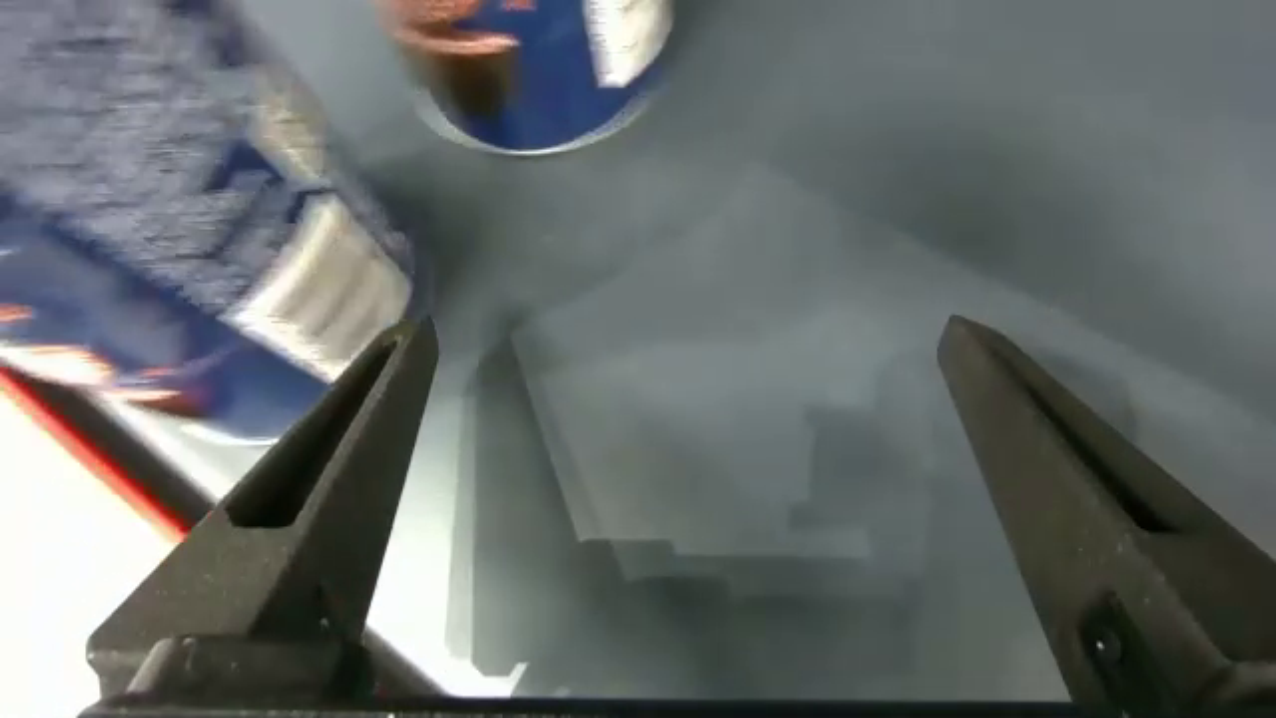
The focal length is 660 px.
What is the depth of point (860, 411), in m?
0.138
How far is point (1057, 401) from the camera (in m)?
0.094
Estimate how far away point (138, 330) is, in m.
0.094
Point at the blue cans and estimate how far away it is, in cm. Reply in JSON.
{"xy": [531, 80], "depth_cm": 14.1}
